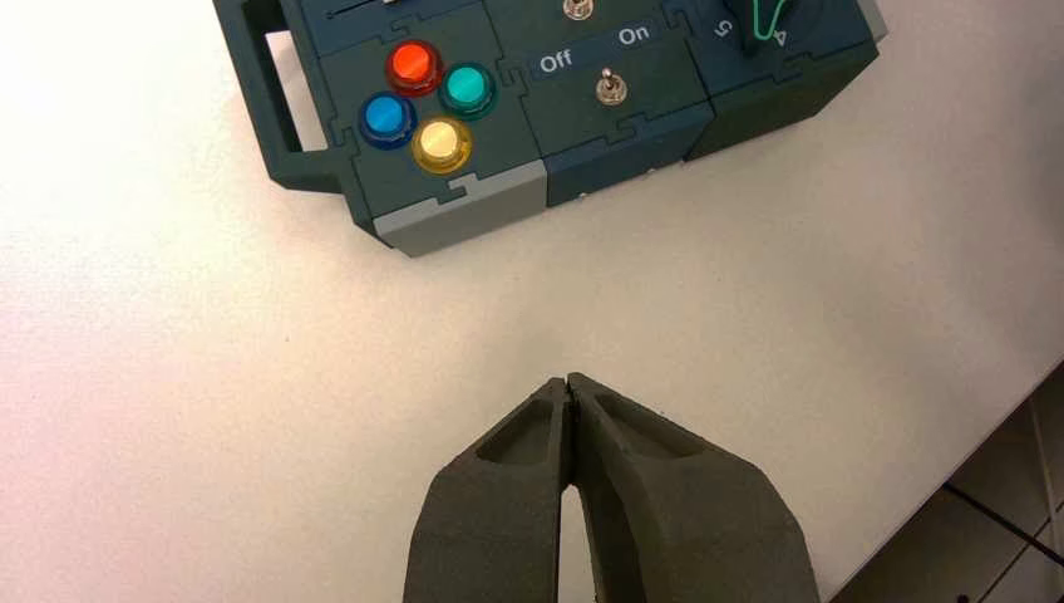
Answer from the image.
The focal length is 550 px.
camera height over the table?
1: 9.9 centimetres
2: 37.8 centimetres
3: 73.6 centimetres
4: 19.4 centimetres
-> 2: 37.8 centimetres
